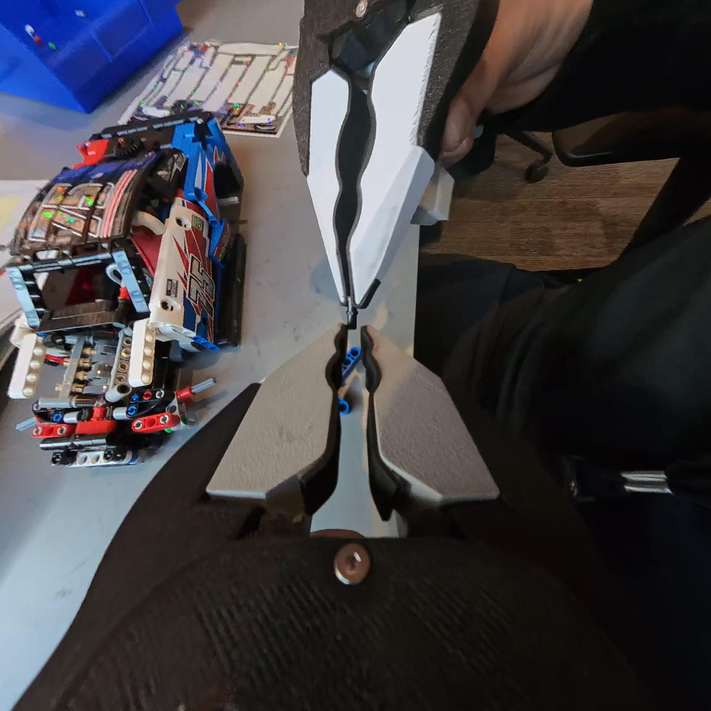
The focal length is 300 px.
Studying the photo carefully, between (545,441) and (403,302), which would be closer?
(545,441)

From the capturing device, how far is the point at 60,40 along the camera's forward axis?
0.431 meters

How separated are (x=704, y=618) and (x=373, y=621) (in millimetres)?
134

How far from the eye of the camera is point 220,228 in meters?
0.219

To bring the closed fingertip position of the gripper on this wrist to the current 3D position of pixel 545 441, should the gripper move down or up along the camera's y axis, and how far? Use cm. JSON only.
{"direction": "down", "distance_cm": 4.9}

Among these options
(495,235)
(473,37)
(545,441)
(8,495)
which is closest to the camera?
(473,37)

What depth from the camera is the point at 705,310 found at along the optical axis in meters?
0.148

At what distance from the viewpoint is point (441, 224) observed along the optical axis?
1.063m

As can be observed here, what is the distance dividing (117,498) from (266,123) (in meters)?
0.351

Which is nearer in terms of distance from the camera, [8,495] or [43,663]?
[43,663]

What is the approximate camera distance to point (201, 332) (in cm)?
19.1

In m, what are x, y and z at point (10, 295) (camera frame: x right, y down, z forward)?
(-0.289, -0.050, 0.250)

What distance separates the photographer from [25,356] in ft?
0.570

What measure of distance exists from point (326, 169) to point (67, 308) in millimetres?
170

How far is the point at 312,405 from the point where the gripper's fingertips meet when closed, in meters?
0.073

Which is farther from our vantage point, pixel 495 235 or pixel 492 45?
pixel 495 235

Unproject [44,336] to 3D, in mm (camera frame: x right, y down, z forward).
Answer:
(-181, -11, 174)

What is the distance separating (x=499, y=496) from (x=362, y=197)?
4.47 inches

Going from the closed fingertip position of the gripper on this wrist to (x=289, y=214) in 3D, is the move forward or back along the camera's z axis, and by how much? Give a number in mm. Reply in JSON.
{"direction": "forward", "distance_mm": 102}

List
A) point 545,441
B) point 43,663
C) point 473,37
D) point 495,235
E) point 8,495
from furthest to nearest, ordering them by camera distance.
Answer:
point 495,235
point 8,495
point 43,663
point 545,441
point 473,37

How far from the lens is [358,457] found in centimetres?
17.5

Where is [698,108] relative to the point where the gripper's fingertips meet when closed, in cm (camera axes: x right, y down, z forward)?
(23.2, -15.2, 5.0)

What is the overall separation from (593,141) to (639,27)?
135 mm

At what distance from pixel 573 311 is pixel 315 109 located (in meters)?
0.146

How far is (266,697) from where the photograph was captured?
0.123ft

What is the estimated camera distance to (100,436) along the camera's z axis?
16.1 centimetres

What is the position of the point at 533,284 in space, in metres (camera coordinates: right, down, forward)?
(0.180, -0.072, 0.301)
